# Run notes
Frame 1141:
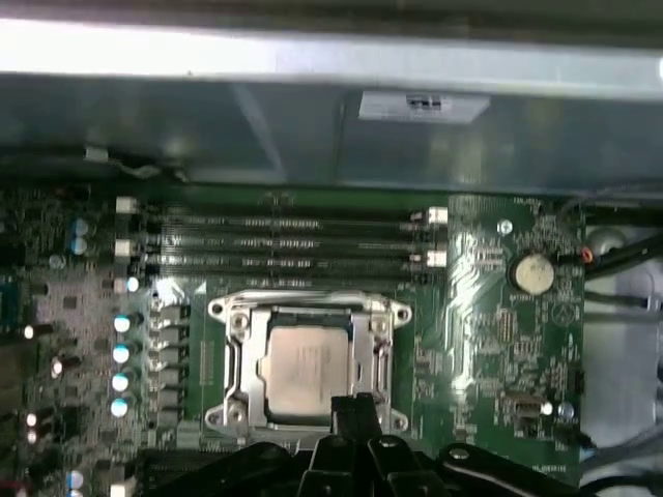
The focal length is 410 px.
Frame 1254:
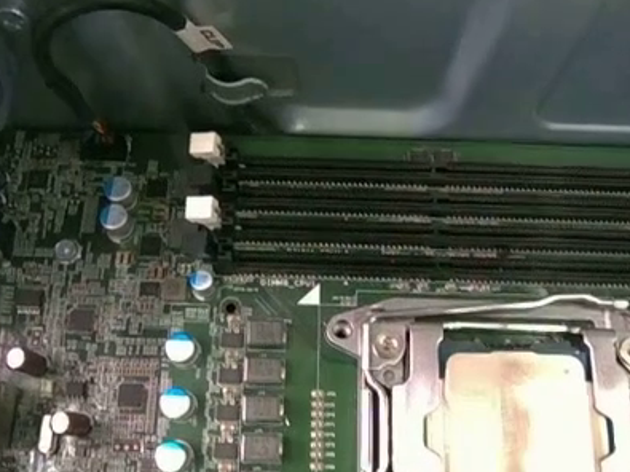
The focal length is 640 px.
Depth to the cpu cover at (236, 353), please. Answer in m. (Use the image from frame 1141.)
0.203 m

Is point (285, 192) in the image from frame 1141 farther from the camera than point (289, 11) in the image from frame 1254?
Yes

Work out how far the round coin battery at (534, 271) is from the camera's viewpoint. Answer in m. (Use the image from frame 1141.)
0.207 m

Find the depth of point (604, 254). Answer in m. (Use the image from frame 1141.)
0.224 m

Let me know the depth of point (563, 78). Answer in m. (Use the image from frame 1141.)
0.061 m

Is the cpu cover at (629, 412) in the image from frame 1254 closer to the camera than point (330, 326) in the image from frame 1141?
Yes

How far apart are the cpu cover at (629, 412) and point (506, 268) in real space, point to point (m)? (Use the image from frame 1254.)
0.051 m

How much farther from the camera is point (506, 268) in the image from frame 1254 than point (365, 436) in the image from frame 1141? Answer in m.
0.067 m

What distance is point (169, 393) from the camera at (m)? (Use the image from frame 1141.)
0.200 m

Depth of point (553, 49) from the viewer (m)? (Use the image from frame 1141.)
0.061 m

